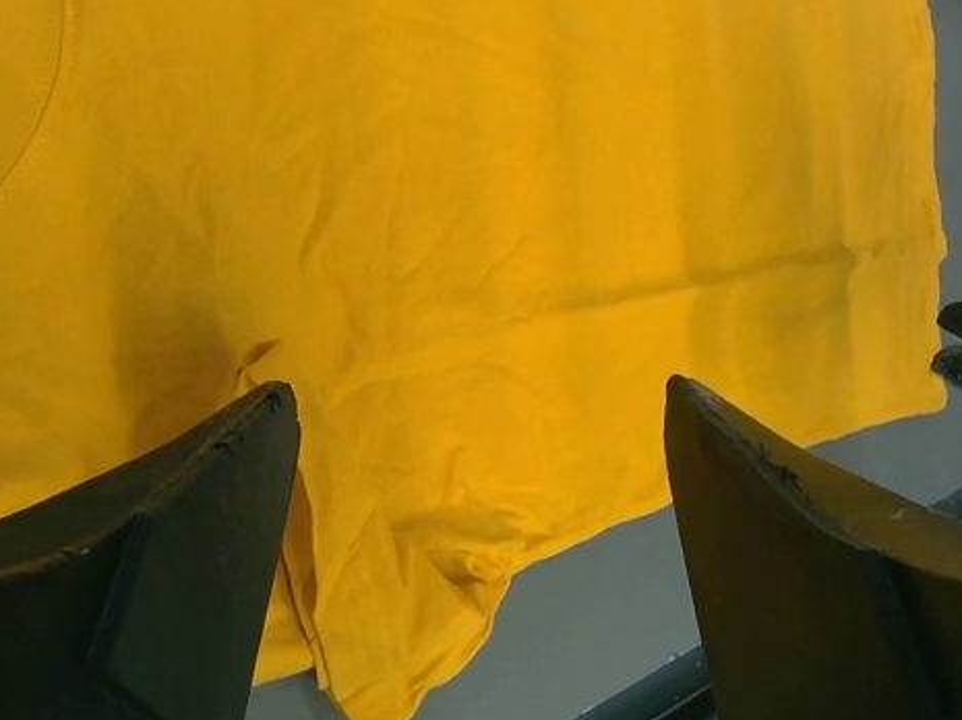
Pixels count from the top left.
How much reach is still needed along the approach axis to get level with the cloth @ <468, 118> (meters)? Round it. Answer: 0.17 m.
